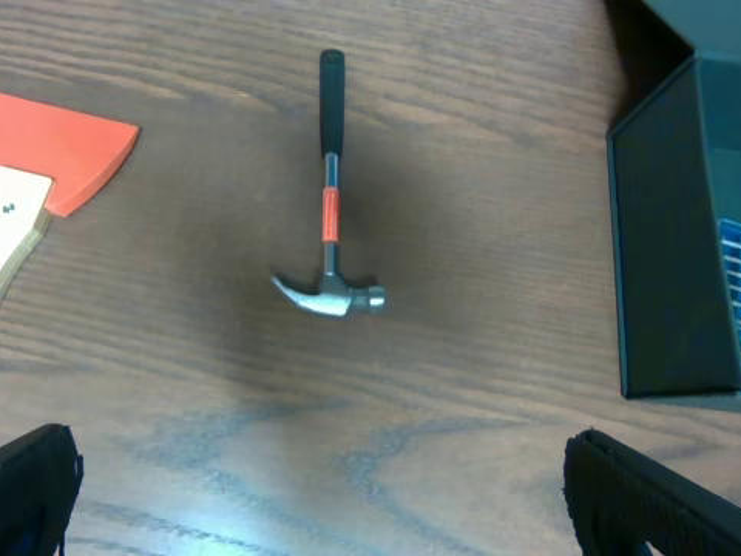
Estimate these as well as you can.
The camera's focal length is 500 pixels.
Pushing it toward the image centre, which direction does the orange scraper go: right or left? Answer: Right.
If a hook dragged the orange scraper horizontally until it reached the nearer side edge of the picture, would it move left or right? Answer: Left.
